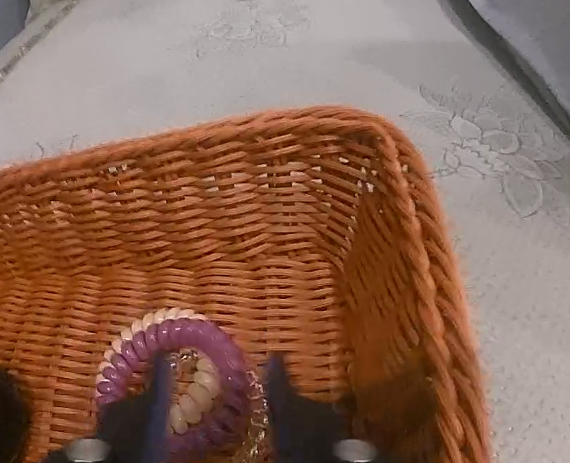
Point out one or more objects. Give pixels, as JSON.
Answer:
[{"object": "thin gold-wire ring", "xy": [252, 441]}, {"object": "cream spiral-coil hair tie", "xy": [198, 394]}]

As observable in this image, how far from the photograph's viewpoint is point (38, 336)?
0.188 meters

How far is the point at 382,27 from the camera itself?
1.322ft

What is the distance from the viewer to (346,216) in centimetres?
18.9

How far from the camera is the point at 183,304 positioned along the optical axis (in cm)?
19.2

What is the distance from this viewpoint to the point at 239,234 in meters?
0.202

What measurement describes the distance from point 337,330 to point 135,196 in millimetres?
108

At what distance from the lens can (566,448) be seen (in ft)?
0.470

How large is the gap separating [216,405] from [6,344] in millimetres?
131

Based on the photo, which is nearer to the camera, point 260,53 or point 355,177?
point 355,177

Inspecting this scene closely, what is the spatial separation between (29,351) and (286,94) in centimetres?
24.8

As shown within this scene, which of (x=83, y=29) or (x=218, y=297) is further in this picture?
(x=83, y=29)

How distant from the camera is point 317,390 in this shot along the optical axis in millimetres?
161

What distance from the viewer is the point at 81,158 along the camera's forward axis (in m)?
0.189

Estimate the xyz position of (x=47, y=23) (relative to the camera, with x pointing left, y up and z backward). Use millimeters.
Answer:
(428, 403, -680)

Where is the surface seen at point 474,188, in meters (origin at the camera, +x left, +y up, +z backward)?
(-0.112, 0.026, -0.243)

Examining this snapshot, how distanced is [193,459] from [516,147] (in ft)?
0.880

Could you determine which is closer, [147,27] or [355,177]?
[355,177]
